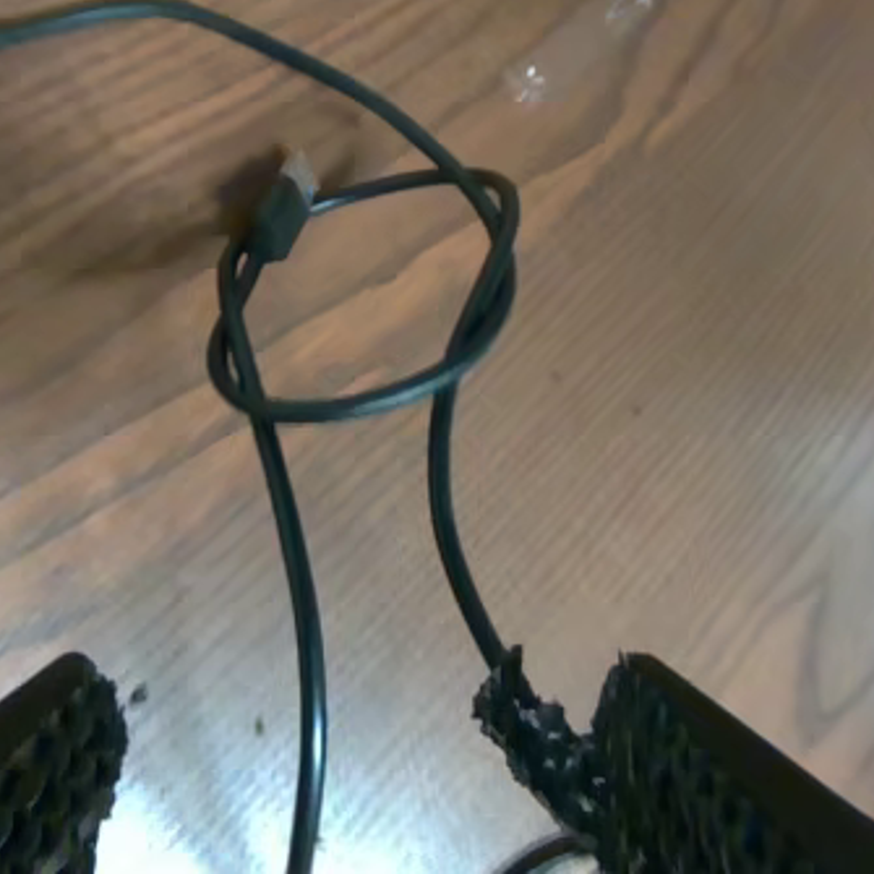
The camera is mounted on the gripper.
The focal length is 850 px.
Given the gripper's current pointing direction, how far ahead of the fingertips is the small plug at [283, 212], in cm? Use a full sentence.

The remaining forward travel before the fingers are even with the small plug at [283, 212] is 14.5 cm.

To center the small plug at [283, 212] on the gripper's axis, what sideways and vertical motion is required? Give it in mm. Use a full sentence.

The in-plane displacement from the gripper axis to the small plug at [283, 212] amounts to 19 mm left and 21 mm up.

